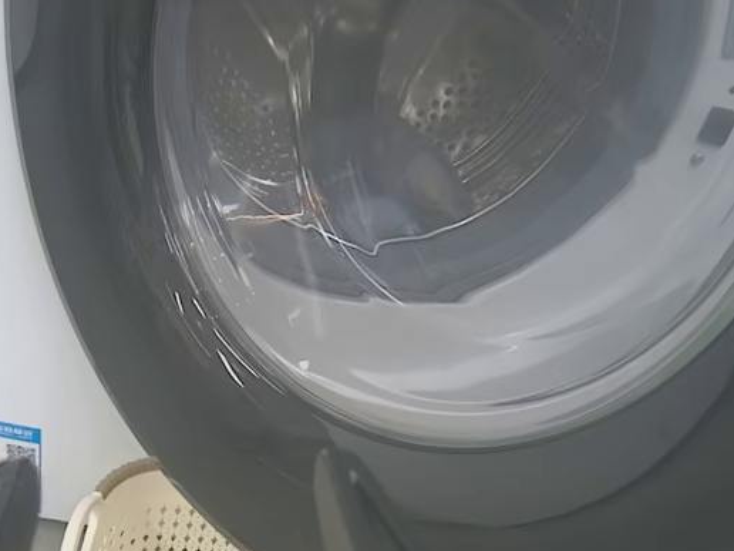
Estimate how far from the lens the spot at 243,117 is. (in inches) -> 17.7 in
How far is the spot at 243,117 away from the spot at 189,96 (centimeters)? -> 3.9 cm
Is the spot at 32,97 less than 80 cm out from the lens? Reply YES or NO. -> YES
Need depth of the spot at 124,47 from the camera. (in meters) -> 0.391 m
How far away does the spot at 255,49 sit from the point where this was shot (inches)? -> 17.3 in
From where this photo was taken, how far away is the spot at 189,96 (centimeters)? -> 42.4 cm
